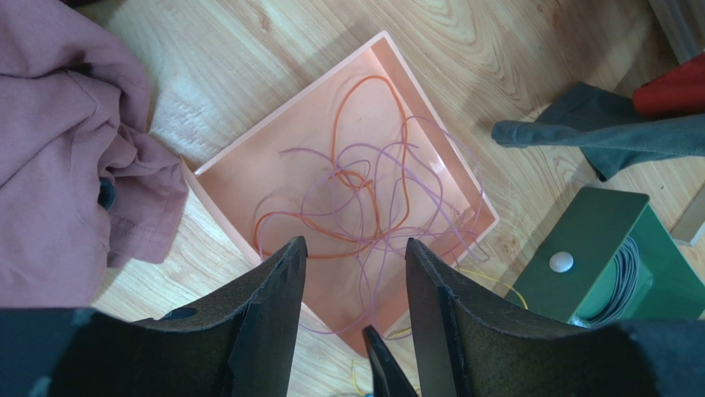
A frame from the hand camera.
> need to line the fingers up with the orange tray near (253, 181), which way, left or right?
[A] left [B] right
[A]
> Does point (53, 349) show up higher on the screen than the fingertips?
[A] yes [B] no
[B]
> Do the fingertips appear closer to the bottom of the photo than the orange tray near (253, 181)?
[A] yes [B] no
[A]
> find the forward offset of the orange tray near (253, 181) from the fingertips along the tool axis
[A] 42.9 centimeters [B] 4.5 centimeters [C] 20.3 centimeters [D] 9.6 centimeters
[D]
